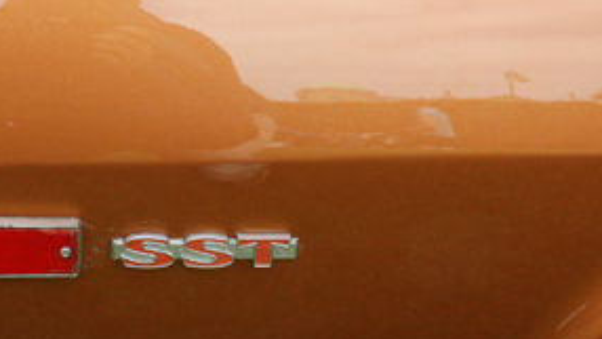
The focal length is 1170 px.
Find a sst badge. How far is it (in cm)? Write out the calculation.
Pixel: (205, 249)
Opposite edges: (110, 251), (297, 247)
Apparent size = √((297 - 110)² + (251 - 247)²) = 187 px
Actual size ≈ 13.6 cm
Depth = focal length · actual size / apparent size = 1170 · 13.6 / 187 = 85.1 cm
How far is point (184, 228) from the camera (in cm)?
84.8
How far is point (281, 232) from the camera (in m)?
0.848
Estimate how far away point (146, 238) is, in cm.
85.0
